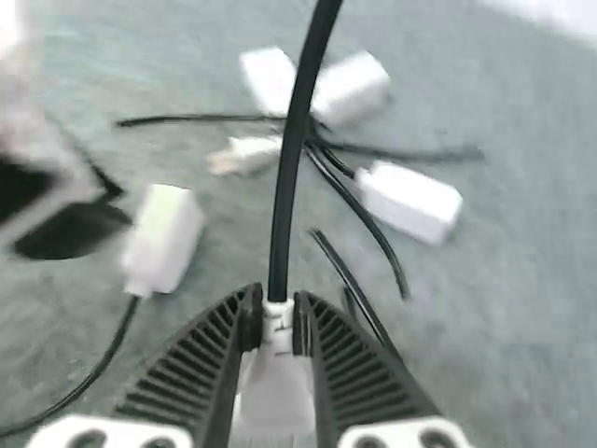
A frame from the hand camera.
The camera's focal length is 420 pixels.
> Which of the white two-prong plug or the outer socket block at pixel (410,201) could a straight wire from the camera reach using the shorter length?
the white two-prong plug
> Swiping on a touchscreen showing this image from the outer socket block at pixel (410,201) straight over to the white two-prong plug, would the swipe go left or right?
left
> In pixel coordinates with the origin at the top-left and y increasing downward, which has the smaller y value: the outer socket block at pixel (410,201) or the white two-prong plug?
the outer socket block
> After swapping the positions of the white two-prong plug and the outer socket block at pixel (410,201) in an editor, which side of the white two-prong plug is the outer socket block at pixel (410,201) on, left or right?
left
> A rope from the camera is just long enough to reach the white two-prong plug. Would it reach the outer socket block at pixel (410,201) too?
no
